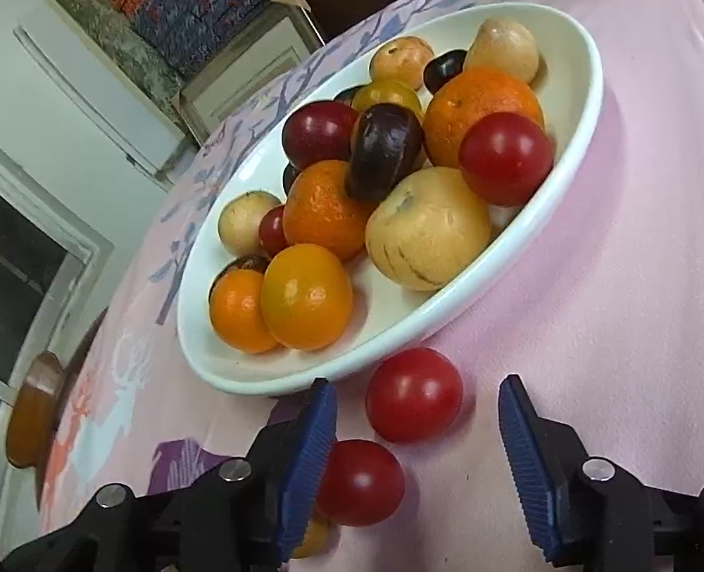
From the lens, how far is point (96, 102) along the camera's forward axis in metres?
1.213

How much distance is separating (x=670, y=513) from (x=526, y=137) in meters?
0.101

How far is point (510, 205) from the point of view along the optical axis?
12.1 centimetres

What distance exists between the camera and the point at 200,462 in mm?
212

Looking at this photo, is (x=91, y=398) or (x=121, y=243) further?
(x=121, y=243)

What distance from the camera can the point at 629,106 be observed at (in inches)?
5.68

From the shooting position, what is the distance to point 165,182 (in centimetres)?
143.2

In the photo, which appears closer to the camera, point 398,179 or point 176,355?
point 398,179

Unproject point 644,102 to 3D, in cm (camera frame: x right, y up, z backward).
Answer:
(11.9, 7.8, -13.9)

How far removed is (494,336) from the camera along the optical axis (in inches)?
5.35

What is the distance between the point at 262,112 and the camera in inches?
19.98

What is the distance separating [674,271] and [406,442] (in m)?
0.095

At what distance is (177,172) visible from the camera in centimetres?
146.6

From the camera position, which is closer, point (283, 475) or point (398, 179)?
point (283, 475)

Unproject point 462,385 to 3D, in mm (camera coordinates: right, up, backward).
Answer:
(35, -32, -134)

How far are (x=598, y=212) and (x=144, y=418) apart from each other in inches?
12.36

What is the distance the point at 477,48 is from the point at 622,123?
78 mm
